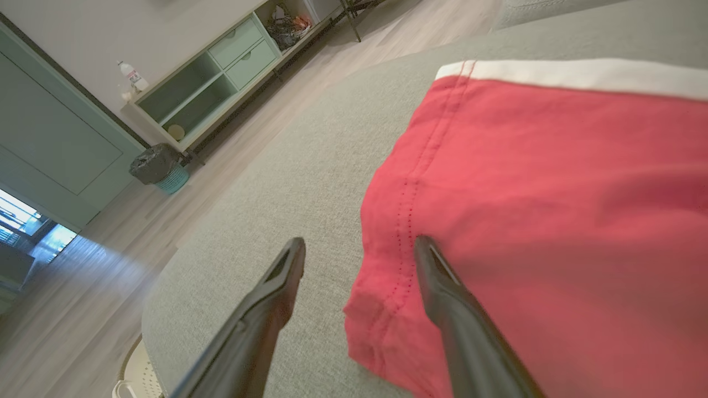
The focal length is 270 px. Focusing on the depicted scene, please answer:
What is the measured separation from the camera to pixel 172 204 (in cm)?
163.1

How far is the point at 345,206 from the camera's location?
20.3 centimetres

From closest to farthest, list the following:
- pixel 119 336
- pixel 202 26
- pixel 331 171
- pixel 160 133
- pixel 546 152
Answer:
1. pixel 546 152
2. pixel 331 171
3. pixel 119 336
4. pixel 160 133
5. pixel 202 26

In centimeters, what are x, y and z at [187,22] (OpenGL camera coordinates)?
(-117.4, 139.9, -186.3)

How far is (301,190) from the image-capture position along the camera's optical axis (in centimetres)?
25.2

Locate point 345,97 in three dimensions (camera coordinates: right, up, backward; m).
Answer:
(-0.011, 0.162, -0.357)

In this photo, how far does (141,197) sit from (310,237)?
2451mm

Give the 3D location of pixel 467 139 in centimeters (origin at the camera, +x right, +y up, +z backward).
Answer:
(4.6, 3.3, -11.1)

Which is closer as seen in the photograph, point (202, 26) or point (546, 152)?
point (546, 152)

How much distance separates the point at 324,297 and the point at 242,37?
2.217 meters

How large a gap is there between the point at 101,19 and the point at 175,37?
0.409m

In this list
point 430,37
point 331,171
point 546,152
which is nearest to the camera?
point 546,152

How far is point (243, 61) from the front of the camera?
184.9 cm

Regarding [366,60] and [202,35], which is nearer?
[366,60]

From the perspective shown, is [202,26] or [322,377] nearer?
[322,377]

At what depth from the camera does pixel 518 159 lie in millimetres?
96

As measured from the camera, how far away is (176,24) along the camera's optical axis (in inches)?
71.70

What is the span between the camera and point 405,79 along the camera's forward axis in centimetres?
29.6

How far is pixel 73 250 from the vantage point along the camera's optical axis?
6.904 feet

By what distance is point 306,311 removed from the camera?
0.552ft

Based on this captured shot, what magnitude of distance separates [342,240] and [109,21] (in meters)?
2.389

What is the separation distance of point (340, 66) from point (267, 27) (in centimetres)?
93.7

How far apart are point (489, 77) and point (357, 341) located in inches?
5.19
